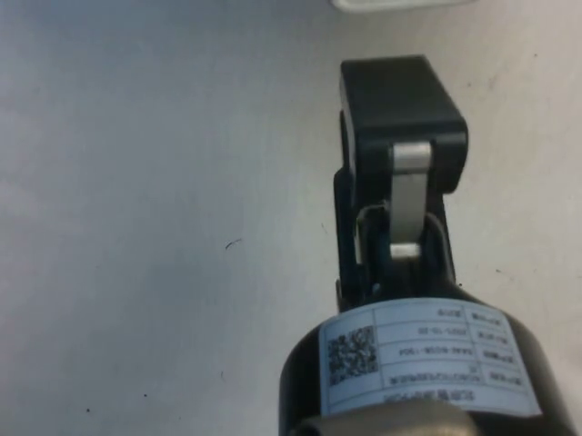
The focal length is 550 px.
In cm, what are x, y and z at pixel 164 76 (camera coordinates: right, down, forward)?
(-10.2, -12.0, 43.9)

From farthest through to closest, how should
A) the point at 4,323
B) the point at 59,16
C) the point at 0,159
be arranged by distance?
the point at 4,323
the point at 0,159
the point at 59,16

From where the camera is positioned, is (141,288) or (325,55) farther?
(141,288)

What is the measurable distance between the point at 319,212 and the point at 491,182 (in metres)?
0.142

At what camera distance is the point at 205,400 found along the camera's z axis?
0.519 meters

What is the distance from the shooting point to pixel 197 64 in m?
0.436

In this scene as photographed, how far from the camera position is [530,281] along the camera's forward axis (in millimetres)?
474

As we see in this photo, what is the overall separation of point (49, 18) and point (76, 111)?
72 mm

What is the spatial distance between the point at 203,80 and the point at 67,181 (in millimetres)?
143

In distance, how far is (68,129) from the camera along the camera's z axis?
454 mm

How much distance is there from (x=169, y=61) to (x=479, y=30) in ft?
0.784

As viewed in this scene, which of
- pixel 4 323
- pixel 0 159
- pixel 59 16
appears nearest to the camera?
pixel 59 16

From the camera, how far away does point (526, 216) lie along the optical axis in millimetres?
460

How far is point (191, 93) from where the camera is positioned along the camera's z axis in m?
0.442

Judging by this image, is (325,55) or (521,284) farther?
(521,284)

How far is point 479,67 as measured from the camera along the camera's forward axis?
1.409ft

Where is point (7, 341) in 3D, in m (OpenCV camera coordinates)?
(-0.260, 0.103, 0.509)

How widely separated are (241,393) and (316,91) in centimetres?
28.2

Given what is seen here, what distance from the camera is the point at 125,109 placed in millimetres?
447

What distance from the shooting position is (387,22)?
0.422 metres

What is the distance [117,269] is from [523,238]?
347 mm

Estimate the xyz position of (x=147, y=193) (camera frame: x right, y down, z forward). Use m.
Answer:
(-0.122, -0.029, 0.466)

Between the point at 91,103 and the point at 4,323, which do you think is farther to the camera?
the point at 4,323
